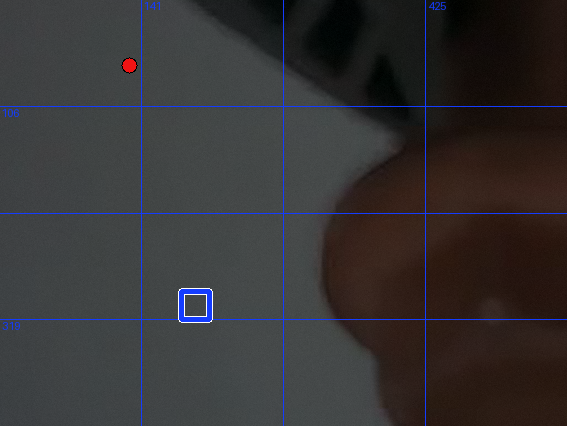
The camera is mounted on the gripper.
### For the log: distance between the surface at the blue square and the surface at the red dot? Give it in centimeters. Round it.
About 5 cm.

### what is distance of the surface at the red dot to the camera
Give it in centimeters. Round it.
Its depth is about 20 cm.

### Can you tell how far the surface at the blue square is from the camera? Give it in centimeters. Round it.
Roughly 21 cm from the viewpoint.

